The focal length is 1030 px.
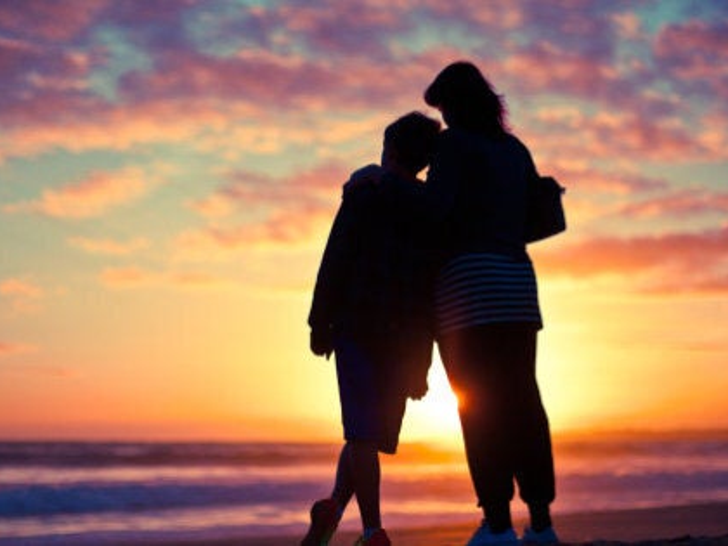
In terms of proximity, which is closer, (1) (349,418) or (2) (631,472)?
(1) (349,418)

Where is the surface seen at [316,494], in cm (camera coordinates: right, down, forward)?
(-53, 247, 1147)

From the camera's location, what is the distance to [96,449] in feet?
83.5

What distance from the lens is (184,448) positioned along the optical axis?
2660 centimetres

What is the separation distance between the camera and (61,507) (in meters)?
10.4

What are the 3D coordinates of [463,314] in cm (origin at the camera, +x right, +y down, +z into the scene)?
(38, 16, 390)

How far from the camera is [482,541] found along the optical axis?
391 cm

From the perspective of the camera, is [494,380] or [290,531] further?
[290,531]

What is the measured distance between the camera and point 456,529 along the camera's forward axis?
753cm

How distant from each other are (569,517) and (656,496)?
3.05 meters

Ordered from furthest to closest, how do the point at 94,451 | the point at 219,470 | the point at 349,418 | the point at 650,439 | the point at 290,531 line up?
1. the point at 650,439
2. the point at 94,451
3. the point at 219,470
4. the point at 290,531
5. the point at 349,418

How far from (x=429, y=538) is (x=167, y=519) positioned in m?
3.08

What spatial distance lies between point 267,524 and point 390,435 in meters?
5.04

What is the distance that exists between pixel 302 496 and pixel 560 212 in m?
7.71

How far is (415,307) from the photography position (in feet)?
13.0

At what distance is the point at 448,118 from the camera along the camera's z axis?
13.6ft

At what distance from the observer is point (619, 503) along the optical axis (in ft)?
33.7

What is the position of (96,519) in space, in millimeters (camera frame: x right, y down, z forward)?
(-2381, 2189, 9170)

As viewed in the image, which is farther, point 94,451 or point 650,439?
point 650,439

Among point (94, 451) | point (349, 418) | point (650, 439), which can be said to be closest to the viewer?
point (349, 418)

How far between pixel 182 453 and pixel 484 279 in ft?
72.7

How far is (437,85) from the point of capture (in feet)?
13.5

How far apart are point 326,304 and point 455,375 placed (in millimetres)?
568
